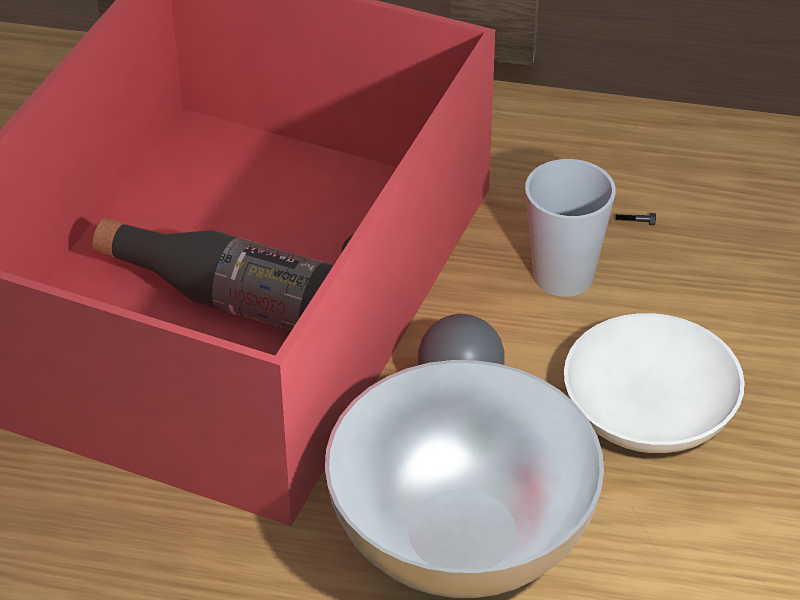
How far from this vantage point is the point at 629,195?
164.6 cm

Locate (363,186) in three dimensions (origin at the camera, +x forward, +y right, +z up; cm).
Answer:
(165.1, -3.1, 9.8)

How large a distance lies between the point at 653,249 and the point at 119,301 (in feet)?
1.45

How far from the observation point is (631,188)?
1.65 metres

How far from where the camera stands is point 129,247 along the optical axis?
154.0 cm

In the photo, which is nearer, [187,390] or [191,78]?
[187,390]

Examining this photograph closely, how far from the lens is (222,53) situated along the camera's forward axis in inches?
65.41

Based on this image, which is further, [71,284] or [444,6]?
[444,6]

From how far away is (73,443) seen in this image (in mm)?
1432

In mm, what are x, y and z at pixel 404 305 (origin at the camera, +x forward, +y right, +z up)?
(1507, 4, -4)

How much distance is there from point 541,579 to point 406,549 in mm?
98

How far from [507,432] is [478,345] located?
7.1cm

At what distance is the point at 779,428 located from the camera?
1456 millimetres

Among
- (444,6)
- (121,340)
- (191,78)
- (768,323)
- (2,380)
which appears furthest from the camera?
(444,6)

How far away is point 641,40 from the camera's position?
3.29 m

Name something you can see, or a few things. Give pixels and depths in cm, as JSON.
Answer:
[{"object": "bowl", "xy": [654, 382], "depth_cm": 148.5}, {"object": "bolt", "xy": [638, 218], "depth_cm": 161.5}]

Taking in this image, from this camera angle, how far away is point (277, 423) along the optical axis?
131.5 cm

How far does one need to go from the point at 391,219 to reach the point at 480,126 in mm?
192
